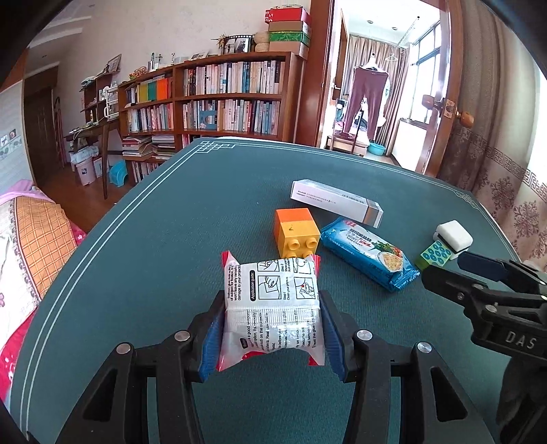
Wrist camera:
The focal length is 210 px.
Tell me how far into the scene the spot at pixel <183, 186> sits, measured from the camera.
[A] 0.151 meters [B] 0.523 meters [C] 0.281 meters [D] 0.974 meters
C
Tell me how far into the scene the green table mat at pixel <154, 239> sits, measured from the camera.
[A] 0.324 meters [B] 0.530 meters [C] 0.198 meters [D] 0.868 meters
C
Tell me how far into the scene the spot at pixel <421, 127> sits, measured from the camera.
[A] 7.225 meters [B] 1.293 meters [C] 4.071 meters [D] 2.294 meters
D
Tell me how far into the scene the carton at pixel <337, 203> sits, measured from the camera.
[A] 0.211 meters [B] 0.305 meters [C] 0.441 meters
A
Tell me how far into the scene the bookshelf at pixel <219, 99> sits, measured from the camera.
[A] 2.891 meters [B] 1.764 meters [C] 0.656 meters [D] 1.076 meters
D
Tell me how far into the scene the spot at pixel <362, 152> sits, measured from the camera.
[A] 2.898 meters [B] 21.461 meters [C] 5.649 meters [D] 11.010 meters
A
